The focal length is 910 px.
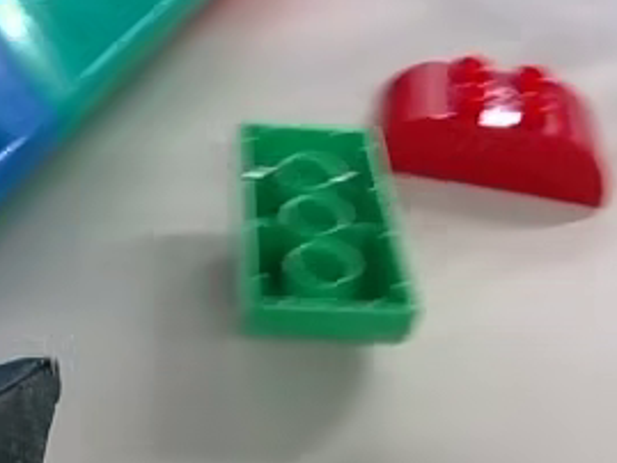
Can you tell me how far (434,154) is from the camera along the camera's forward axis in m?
0.24

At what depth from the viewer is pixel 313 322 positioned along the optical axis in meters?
0.17

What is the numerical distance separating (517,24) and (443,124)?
10.8 centimetres

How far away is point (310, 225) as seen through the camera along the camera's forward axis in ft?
0.63

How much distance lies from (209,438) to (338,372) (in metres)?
0.03

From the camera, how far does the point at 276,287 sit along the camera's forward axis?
179 millimetres

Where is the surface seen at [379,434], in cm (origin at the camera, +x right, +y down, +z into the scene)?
(1.4, 4.1, 17.9)

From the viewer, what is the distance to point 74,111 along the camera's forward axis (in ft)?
0.65

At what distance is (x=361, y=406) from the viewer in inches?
7.27

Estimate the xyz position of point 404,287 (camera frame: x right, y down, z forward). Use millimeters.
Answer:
(18, 11, 172)

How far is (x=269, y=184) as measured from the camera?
198mm

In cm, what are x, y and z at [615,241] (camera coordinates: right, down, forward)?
(8.1, 0.3, 24.0)

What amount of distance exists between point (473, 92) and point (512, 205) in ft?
0.10

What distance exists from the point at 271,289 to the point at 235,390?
0.075ft

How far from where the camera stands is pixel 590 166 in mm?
241

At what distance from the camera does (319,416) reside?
18.1 cm
